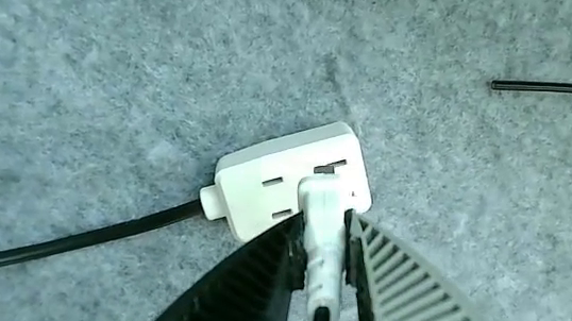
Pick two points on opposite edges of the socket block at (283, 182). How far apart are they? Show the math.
Actual size ≈ 5.8 cm
Endpoints: (201, 203), (363, 163)
Apparent size = √((363 − 201)² + (203 − 163)²) = 167 px
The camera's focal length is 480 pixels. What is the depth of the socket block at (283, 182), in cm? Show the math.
Distance from the camera = focal length × actual size ÷ apparent size = 480 × 5.8 ÷ 167 = 16.7 cm
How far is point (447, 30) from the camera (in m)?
0.18
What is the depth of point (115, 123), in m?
0.16
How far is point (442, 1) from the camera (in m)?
0.17
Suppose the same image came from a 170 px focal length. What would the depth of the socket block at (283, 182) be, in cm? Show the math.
Distance from the camera = focal length × actual size ÷ apparent size = 170 × 5.8 ÷ 167 = 5.9 cm
